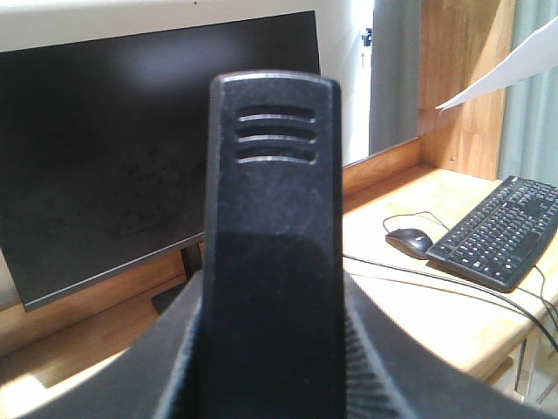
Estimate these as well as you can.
the black mouse width across: 5.5 cm
camera-nearest of the black mouse and the black stapler: The black stapler
